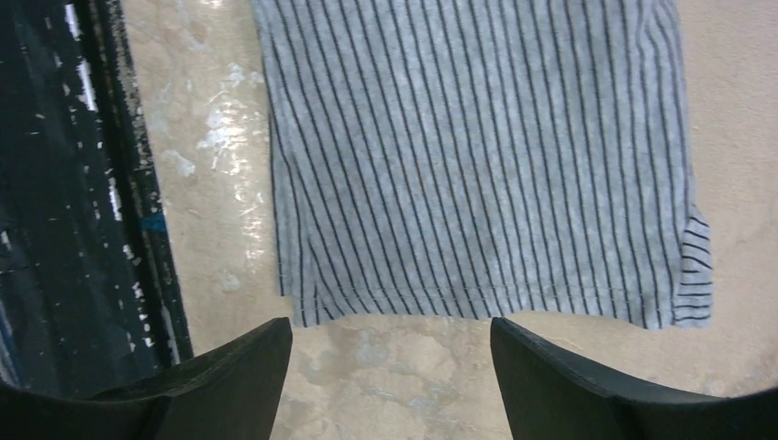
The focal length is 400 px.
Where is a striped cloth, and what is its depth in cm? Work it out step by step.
Position in the image: (484, 187)
Endpoints: (272, 164), (689, 164)
Span in the image = 689 − 272 = 417 px
Actual span ≈ 19.3 cm
Distance = focal length × actual span ÷ span in the image = 400 × 19.3 ÷ 417 = 18.5 cm
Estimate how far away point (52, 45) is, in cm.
14.8
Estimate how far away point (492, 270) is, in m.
0.196
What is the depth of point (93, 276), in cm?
17.7
